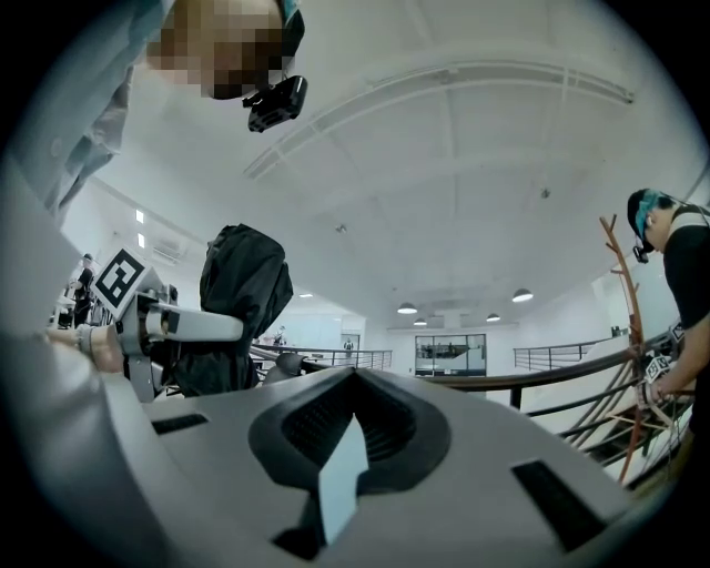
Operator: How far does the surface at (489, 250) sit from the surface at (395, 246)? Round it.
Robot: I'd say 9 feet.
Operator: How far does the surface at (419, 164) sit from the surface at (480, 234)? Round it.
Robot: I'd say 8 feet.
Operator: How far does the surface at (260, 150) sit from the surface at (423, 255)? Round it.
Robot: I'd say 14 feet.
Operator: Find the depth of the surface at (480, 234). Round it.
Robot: Depth: 11 feet.
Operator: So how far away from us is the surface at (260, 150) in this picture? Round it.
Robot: About 6 feet from the camera.
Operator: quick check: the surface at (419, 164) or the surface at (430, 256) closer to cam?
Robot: That's the surface at (419, 164).
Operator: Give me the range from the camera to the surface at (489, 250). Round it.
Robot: Maybe 13 feet.
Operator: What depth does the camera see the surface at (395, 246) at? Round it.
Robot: It's roughly 14 feet from the lens.
